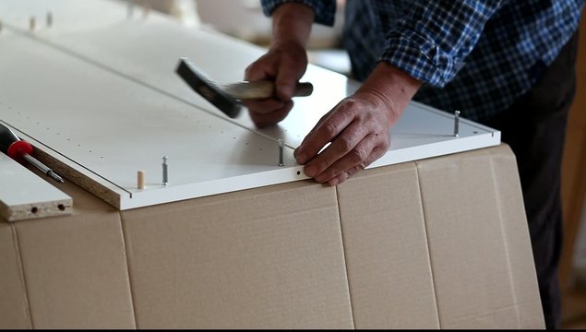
Need the shirt cuff seen at (420,58)'s length. In m, please.
=> 0.12
What's the actual width across the wooden hammer handle (m)?
=> 0.03
